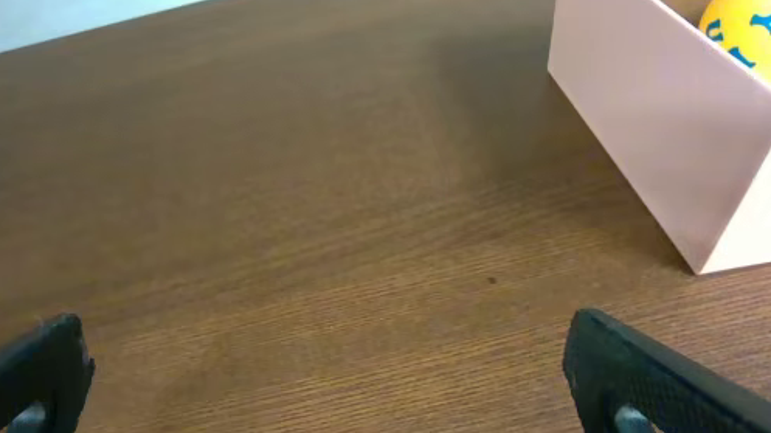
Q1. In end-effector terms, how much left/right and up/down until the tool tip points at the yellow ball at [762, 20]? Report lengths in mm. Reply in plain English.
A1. The alignment correction needed for the yellow ball at [762, 20] in the tool frame is 216 mm to the right and 25 mm up.

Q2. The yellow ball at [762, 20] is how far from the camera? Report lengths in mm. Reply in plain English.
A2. The yellow ball at [762, 20] has a depth from the camera of 250 mm.

